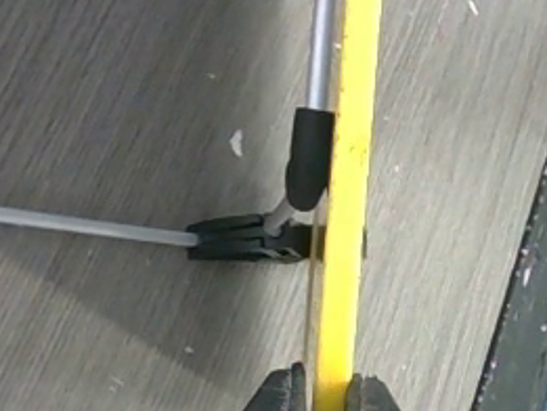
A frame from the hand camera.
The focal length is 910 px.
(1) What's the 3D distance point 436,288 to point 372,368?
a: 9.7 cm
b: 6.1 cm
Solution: b
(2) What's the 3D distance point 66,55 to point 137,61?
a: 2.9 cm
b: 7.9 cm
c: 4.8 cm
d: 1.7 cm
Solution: a
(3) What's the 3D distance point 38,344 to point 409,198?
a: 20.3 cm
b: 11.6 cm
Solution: a
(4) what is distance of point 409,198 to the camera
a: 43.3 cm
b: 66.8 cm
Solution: a
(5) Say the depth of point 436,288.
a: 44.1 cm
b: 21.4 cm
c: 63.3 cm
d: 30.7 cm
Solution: a
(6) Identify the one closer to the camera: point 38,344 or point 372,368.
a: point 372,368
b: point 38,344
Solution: b
